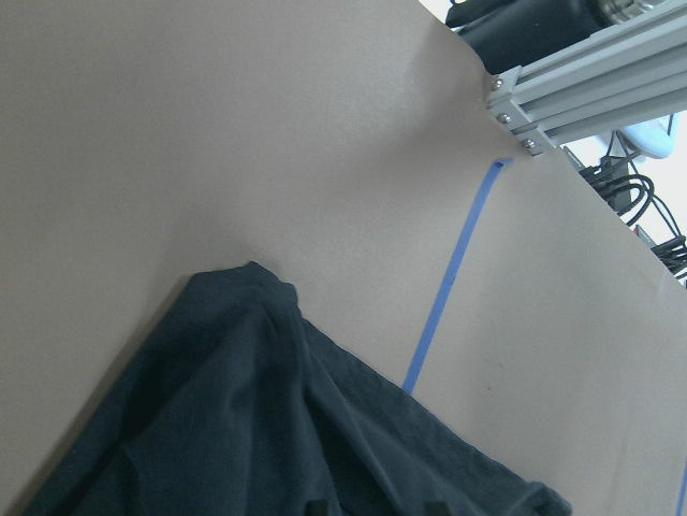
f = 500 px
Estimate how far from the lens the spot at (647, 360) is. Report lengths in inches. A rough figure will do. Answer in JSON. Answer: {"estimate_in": 19}
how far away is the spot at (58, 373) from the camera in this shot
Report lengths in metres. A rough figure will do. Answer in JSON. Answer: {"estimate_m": 0.23}
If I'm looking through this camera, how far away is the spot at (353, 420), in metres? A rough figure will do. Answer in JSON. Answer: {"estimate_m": 0.30}
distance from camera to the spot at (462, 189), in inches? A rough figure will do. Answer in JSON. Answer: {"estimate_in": 15}
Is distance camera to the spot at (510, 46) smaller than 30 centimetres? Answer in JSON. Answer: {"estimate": false}
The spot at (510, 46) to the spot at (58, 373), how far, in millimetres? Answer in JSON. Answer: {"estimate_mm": 365}
